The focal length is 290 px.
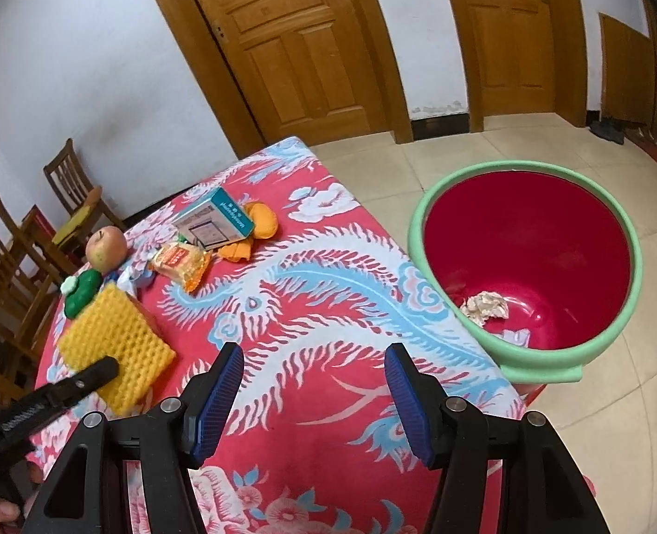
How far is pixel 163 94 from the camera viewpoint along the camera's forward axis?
116.4 cm

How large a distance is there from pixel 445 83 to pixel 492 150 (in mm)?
419

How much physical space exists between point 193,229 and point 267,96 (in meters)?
1.588

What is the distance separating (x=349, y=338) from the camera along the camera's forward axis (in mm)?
176

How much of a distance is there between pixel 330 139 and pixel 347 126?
140 mm

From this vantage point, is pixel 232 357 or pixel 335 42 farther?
pixel 335 42

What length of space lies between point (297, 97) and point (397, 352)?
1.742m

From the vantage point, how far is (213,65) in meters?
1.177

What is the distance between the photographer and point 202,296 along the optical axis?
248 mm

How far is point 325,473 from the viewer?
12.3 centimetres

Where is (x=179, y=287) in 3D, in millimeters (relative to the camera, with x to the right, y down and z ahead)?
(-153, 20, 268)

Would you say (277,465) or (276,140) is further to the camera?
(276,140)

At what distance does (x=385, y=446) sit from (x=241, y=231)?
199 millimetres

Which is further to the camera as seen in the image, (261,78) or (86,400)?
(261,78)

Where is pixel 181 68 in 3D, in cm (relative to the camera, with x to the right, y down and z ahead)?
(-73.9, -103.2, 107.2)

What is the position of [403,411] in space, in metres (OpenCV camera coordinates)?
(0.026, 0.049, 0.087)

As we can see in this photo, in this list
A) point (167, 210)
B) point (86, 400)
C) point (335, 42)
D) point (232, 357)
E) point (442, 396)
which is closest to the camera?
point (442, 396)

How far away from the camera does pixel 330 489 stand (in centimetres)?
11.6

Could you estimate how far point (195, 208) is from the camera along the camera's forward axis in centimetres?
23.5

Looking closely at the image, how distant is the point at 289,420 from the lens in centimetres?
15.1

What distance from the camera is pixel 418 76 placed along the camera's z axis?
3.811ft

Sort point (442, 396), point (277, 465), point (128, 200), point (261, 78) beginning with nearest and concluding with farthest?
point (442, 396)
point (277, 465)
point (261, 78)
point (128, 200)

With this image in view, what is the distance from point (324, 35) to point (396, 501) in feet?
5.719
